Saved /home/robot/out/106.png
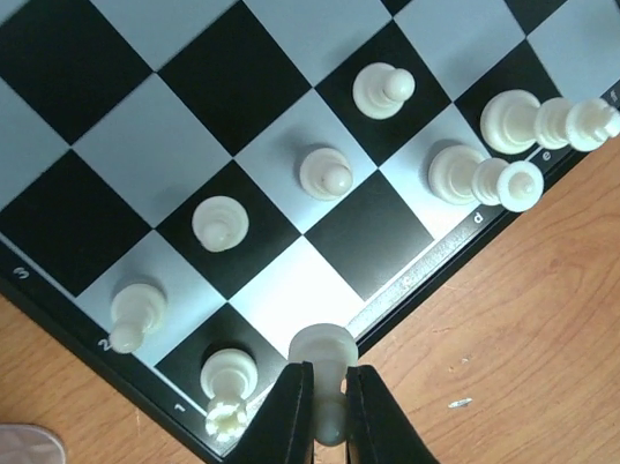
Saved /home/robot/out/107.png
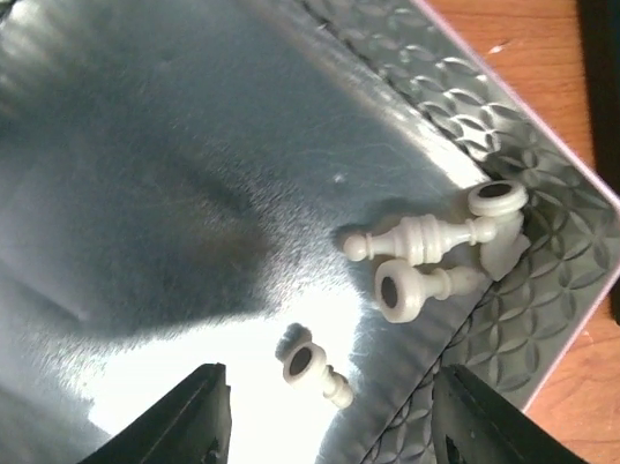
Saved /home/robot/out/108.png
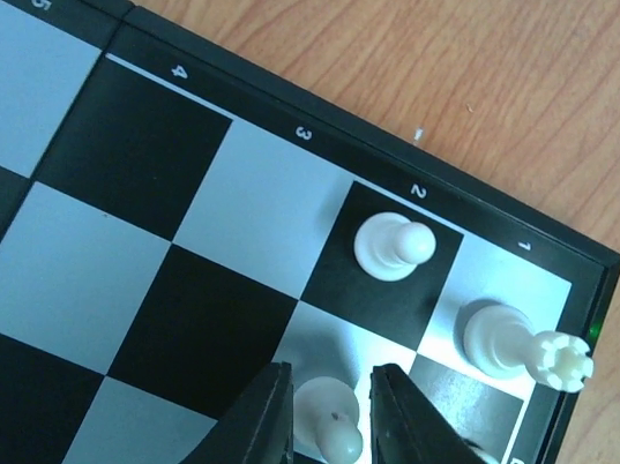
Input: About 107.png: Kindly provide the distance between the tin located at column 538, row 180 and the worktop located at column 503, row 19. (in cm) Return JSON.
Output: {"value_cm": 6.6}
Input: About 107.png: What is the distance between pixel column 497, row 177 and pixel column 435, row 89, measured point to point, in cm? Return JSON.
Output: {"value_cm": 4.2}
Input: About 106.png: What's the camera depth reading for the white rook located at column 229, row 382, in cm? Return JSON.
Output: {"value_cm": 13.6}
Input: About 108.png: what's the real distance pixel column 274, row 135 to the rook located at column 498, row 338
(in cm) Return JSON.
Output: {"value_cm": 7.0}
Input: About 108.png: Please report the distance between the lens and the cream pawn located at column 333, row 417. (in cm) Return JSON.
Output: {"value_cm": 8.9}
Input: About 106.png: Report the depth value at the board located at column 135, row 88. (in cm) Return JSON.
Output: {"value_cm": 12.7}
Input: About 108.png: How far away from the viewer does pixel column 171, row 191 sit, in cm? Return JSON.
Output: {"value_cm": 10.3}
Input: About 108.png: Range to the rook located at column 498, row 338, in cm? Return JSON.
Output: {"value_cm": 10.2}
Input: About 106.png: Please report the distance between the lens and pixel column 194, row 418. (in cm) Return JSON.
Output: {"value_cm": 15.0}
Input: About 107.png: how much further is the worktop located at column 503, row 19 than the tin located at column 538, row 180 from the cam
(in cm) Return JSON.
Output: {"value_cm": 2.6}
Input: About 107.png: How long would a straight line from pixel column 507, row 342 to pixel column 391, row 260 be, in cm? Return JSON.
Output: {"value_cm": 4.2}
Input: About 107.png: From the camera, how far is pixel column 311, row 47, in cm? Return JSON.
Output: {"value_cm": 14.3}
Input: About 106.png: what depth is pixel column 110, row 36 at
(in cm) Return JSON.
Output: {"value_cm": 12.3}
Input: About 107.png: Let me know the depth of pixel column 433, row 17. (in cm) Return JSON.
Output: {"value_cm": 9.9}
